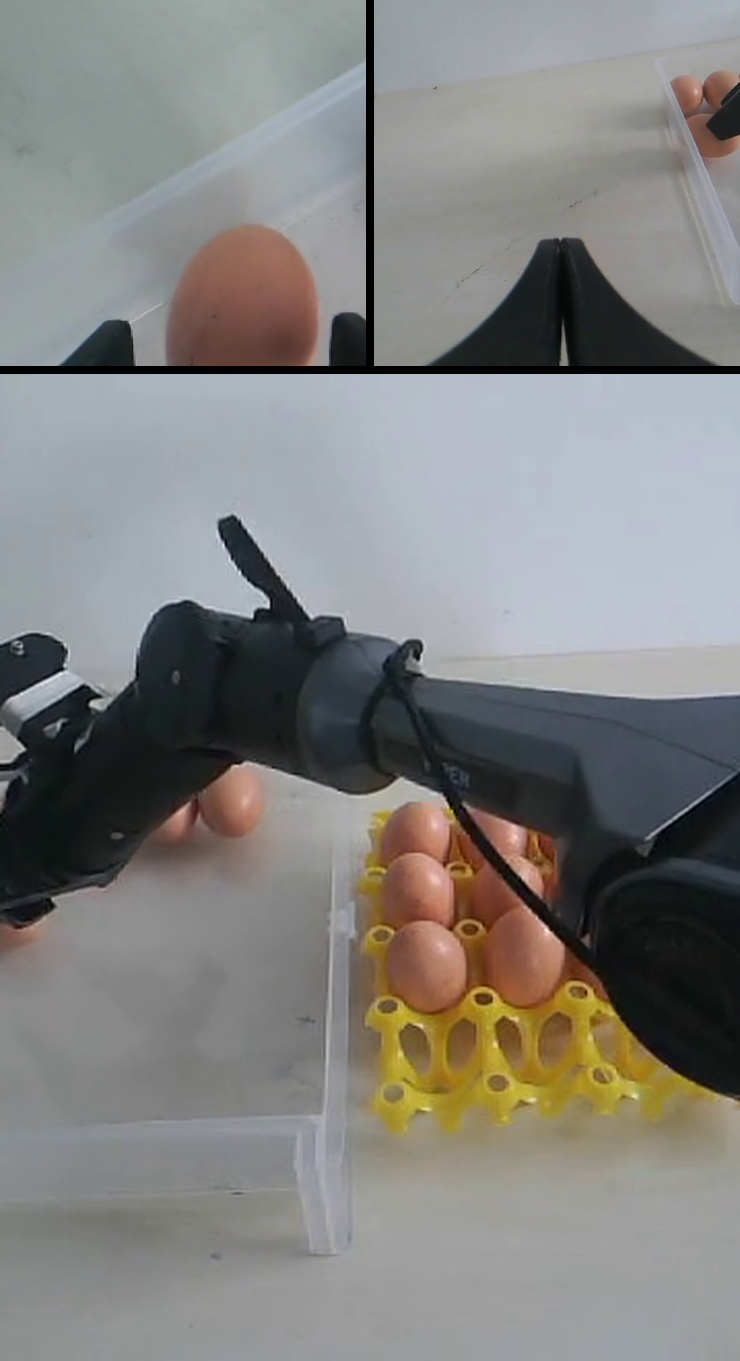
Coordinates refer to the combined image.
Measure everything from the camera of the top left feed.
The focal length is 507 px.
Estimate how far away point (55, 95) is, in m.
0.23
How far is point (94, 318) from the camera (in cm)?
18.2
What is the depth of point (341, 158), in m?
0.19
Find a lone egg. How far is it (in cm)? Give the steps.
Location: (240, 330)
Opposite edges: (168, 321), (316, 342)
Apparent span = sqrt((316 - 168)^2 + (342 - 321)^2) = 149 px
Actual span ≈ 3.9 cm
Depth = focal length * actual span / apparent span = 507 * 3.9 / 149 = 13.3 cm
